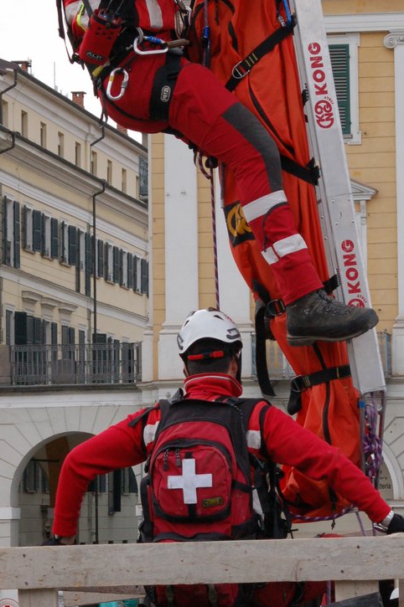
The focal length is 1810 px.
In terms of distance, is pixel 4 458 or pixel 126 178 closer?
pixel 4 458

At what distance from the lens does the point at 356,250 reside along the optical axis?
21.4ft

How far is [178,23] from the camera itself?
251 inches

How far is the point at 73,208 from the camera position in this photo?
63.7 m

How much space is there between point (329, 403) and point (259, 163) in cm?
93

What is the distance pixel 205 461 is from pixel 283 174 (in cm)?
143

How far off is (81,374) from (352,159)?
7.92 meters

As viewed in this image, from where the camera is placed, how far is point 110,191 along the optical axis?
6694cm

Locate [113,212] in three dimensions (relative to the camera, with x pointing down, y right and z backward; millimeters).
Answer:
(-3422, -3312, -67646)

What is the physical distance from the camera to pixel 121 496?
200 ft

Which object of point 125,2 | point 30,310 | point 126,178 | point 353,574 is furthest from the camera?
point 126,178

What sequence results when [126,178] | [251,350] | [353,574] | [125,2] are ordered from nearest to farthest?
1. [353,574]
2. [125,2]
3. [251,350]
4. [126,178]

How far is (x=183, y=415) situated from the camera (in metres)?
5.63

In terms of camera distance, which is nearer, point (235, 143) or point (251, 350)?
point (235, 143)

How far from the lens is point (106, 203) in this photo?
67.0 meters

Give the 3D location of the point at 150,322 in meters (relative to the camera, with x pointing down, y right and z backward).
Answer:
(0.40, -1.07, -37.47)

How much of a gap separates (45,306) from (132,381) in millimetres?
21935

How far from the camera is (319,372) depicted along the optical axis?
6581 mm

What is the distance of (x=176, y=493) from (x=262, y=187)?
1.30 m

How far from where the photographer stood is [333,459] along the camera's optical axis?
5490mm

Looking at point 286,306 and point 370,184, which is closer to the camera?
point 286,306

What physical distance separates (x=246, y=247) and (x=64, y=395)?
3337cm

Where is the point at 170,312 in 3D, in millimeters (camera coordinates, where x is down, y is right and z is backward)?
(188, -643, -36986)
